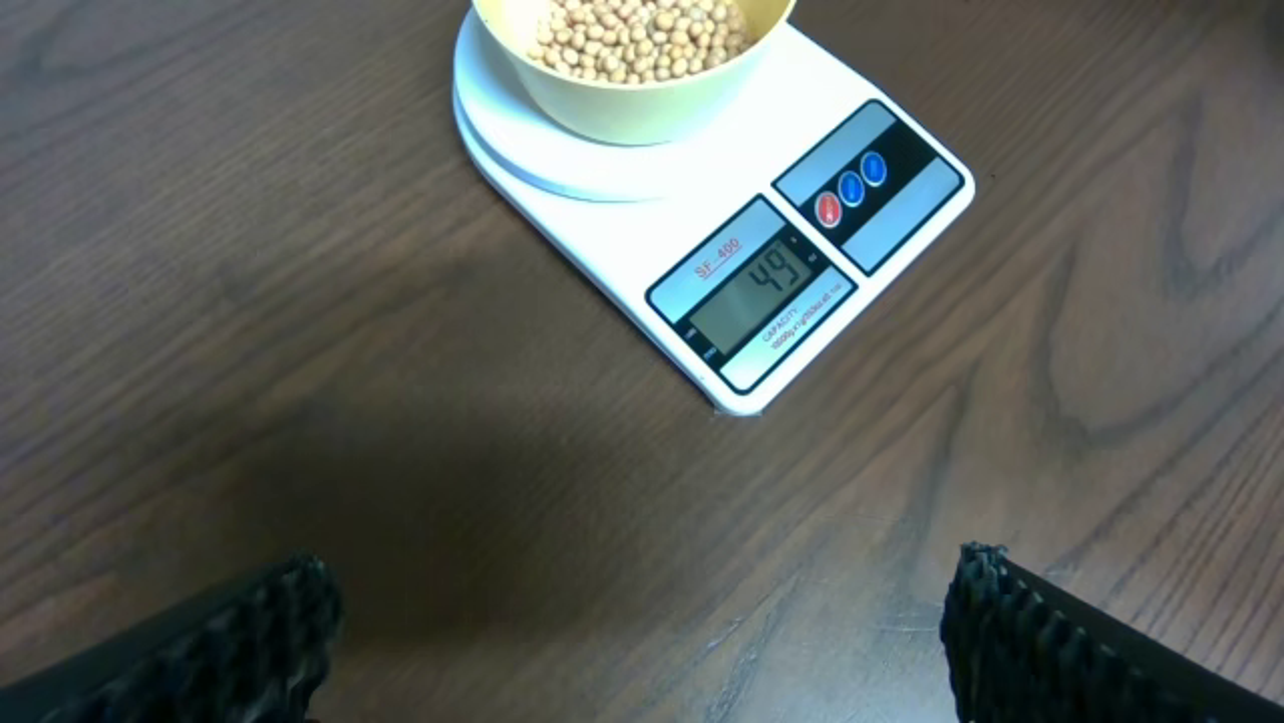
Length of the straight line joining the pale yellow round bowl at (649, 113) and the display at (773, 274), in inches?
The distance of the pale yellow round bowl at (649, 113) from the display at (773, 274) is about 3.0 inches.

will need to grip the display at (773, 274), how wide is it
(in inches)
Edge to edge, the display at (773, 274) spans 0.8 inches.

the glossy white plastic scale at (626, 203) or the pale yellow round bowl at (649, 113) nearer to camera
Between the glossy white plastic scale at (626, 203) and the pale yellow round bowl at (649, 113), the lens is nearest to the pale yellow round bowl.

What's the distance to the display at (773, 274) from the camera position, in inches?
The distance from the camera to the display at (773, 274) is 10.0 inches.

